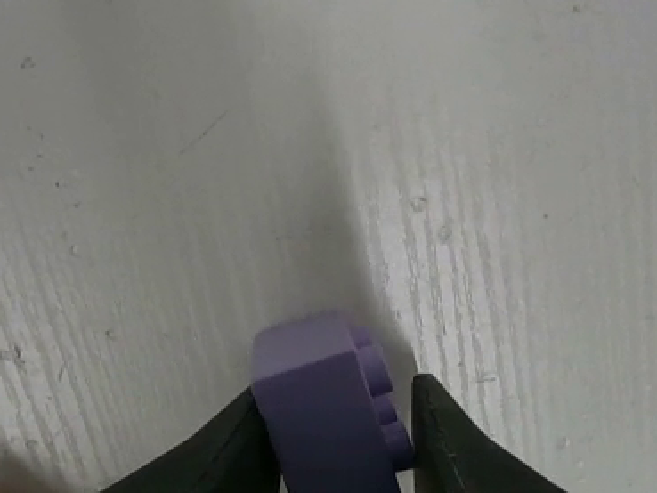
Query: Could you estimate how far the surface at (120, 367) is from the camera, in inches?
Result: Around 5.9 inches
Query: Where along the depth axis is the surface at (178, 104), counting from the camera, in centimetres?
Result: Around 14.3 centimetres
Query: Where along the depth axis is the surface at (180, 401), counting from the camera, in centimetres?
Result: Around 15.1 centimetres
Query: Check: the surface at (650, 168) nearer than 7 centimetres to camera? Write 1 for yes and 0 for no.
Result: 0
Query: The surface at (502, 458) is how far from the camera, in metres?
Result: Around 0.094 metres
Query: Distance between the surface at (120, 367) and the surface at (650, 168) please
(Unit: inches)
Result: Around 4.8 inches
